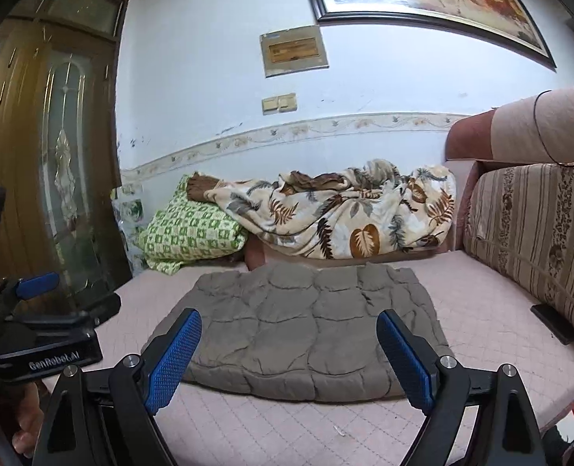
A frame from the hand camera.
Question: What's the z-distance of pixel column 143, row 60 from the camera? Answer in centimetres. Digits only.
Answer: 109.6

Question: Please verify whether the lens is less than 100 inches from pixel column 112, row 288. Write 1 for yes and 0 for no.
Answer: 1

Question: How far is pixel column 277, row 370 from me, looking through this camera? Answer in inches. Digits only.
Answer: 11.3

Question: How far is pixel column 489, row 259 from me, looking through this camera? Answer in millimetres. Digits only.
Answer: 591

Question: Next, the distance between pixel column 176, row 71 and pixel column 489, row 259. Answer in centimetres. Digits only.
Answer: 175.8

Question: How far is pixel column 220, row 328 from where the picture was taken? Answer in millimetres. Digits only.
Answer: 377

